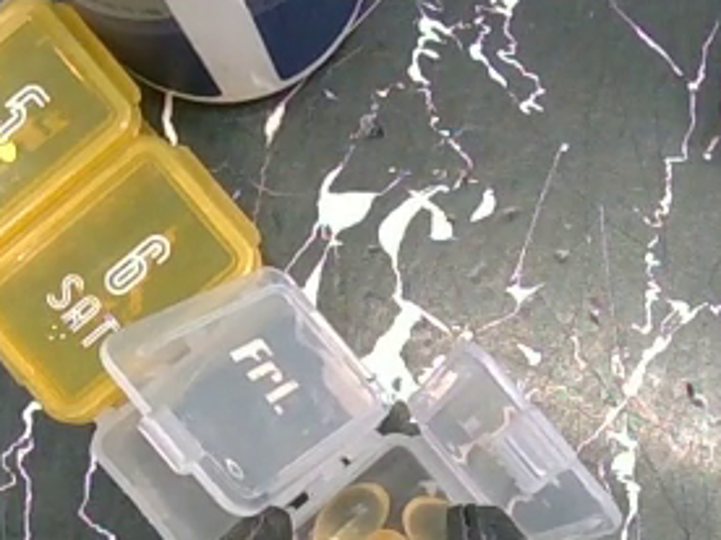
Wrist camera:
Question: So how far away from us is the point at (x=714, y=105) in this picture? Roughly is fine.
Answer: 179 millimetres

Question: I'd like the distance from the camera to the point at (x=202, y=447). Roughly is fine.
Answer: 138 millimetres

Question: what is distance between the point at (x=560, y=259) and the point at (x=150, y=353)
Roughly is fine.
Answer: 73 millimetres

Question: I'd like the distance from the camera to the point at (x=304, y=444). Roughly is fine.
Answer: 145 millimetres

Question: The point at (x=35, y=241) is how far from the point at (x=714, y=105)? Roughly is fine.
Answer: 114 millimetres

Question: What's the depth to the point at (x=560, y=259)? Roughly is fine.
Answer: 176 millimetres

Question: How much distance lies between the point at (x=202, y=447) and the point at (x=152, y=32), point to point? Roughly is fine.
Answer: 60 millimetres

